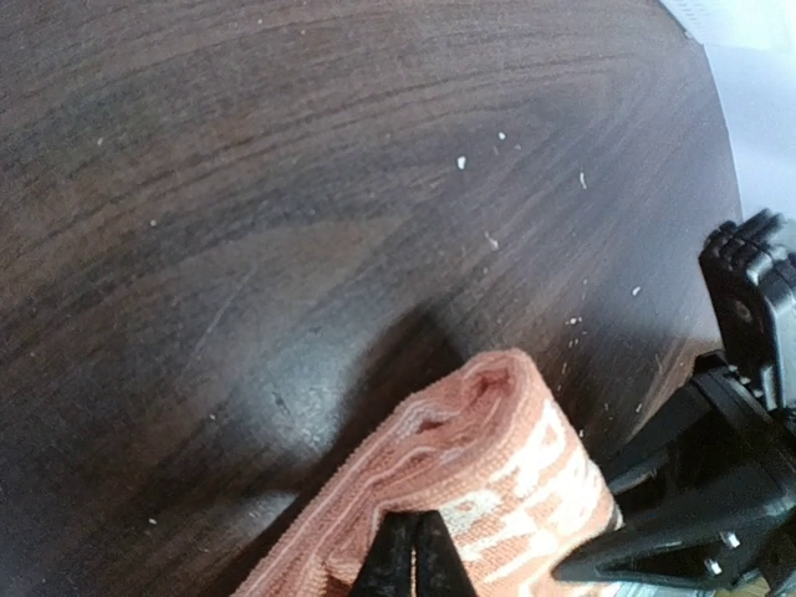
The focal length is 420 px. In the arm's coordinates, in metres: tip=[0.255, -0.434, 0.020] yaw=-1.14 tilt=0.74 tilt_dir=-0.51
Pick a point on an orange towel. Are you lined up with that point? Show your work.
Orange towel: pixel (479, 448)
Where the gripper would land, going straight down: (384, 508)
Error right in the image ≈ 0.006 m
Error up in the image ≈ 0.025 m
Image right, in the arm's axes = (cos(yaw), sin(yaw)) = (cos(-1.14), sin(-1.14)) = (0.418, -0.909)
Image up, in the arm's axes = (-sin(yaw), cos(yaw)) = (0.909, 0.418)
Move = error right · image right + error up · image up = 0.006 · (0.418, -0.909) + 0.025 · (0.909, 0.418) = (0.025, 0.005) m
Target = tip + move = (0.255, -0.434) + (0.025, 0.005) = (0.280, -0.429) m
Length of the move = √(0.025² + 0.005²) = 0.025 m
Lined up (within 0.02 m)? 0.025 ≥ 0.02, so no
